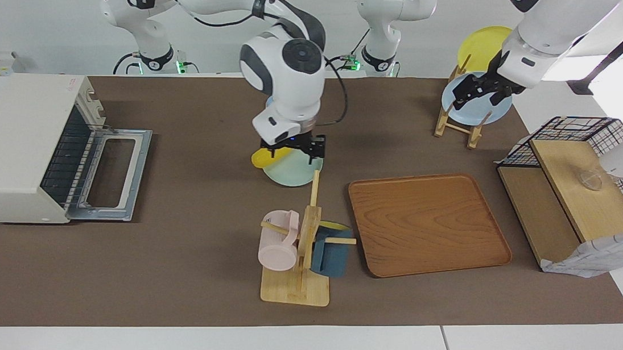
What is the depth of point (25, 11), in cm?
167.0
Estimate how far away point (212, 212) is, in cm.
94.2
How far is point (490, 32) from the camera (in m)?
1.079
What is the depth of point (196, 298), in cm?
81.8
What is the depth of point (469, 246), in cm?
89.8
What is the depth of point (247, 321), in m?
0.786
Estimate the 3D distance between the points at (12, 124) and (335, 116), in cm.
90.1
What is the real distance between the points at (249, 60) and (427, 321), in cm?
69.8
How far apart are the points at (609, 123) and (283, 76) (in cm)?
86.8
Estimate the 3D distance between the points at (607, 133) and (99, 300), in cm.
129.8
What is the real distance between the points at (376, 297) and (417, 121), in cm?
58.3
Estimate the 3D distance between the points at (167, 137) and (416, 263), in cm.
78.0
